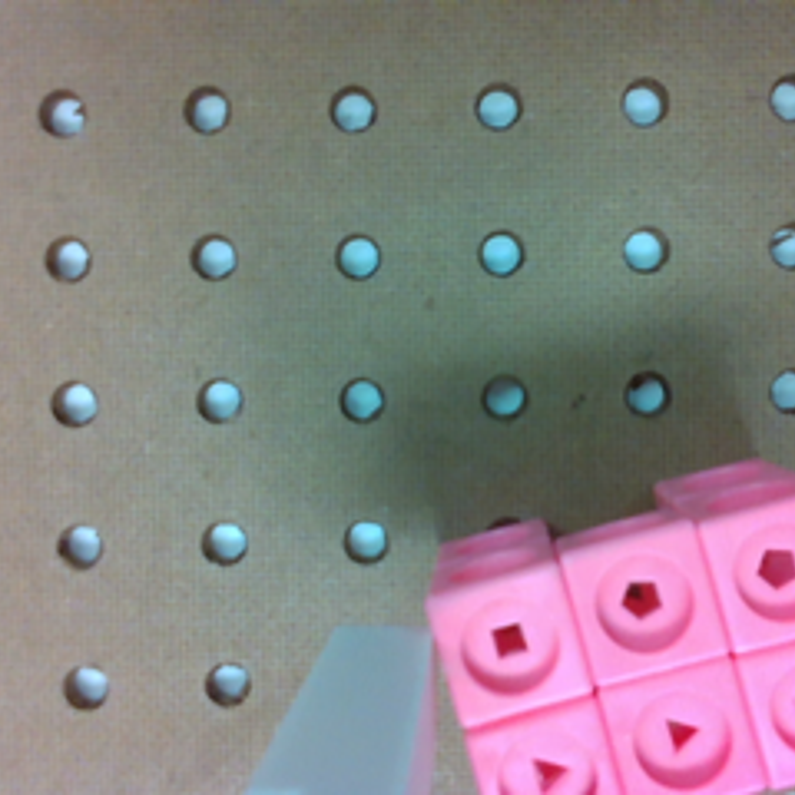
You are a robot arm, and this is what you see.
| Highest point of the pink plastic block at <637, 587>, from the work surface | 4 cm |
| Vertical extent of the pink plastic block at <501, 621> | 4 cm |
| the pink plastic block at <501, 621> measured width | 2 cm |
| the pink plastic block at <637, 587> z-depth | 15 cm |
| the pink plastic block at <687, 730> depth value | 14 cm |
